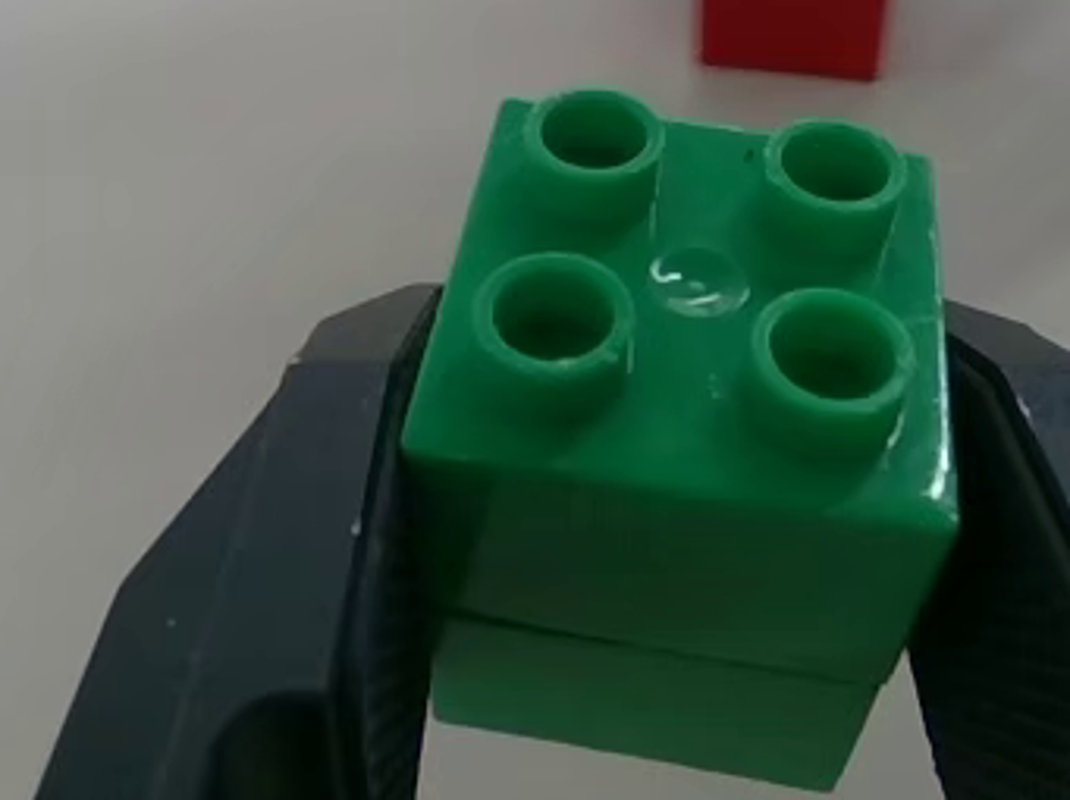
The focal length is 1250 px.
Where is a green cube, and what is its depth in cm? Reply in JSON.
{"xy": [676, 443], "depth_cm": 7.3}
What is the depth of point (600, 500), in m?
0.07
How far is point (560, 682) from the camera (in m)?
0.09
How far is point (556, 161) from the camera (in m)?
0.08
